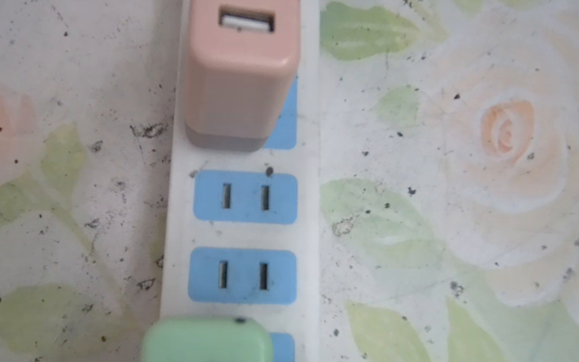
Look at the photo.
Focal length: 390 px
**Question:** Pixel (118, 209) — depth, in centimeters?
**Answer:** 14.5 centimeters.

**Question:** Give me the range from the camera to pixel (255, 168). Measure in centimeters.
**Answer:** 11.6 centimeters.

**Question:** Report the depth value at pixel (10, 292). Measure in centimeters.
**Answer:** 12.9 centimeters.

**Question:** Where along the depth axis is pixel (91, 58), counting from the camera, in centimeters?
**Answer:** 16.0 centimeters.

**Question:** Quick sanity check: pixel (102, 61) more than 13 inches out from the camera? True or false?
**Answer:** False.

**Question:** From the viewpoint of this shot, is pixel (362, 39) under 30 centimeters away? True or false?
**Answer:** True.

